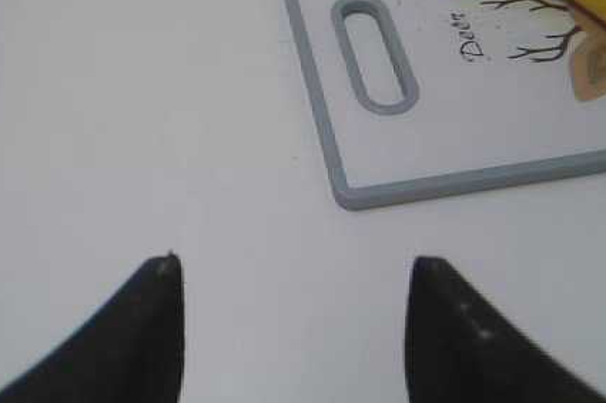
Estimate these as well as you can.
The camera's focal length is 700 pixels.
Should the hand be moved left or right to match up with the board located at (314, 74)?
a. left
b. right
b
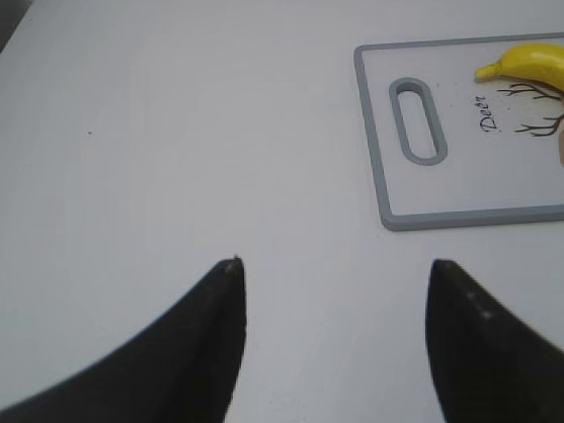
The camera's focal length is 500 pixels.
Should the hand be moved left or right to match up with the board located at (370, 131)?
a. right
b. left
a
